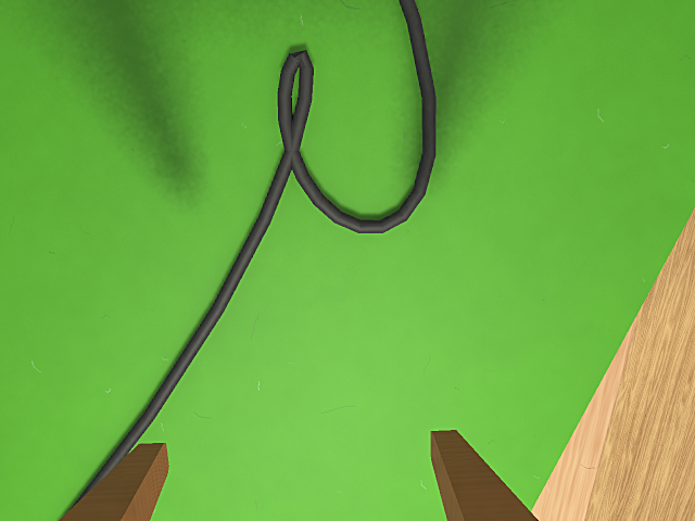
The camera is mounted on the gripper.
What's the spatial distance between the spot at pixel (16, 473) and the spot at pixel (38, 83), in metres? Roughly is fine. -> About 0.16 metres apart.
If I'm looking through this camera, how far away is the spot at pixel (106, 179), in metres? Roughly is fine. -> About 0.21 metres.
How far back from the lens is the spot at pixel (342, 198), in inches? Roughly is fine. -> 9 inches or so.
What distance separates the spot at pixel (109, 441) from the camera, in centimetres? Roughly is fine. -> Approximately 24 centimetres.
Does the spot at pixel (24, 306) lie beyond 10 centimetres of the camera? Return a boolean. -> true
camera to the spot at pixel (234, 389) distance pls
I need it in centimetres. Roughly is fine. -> It's 24 centimetres away.
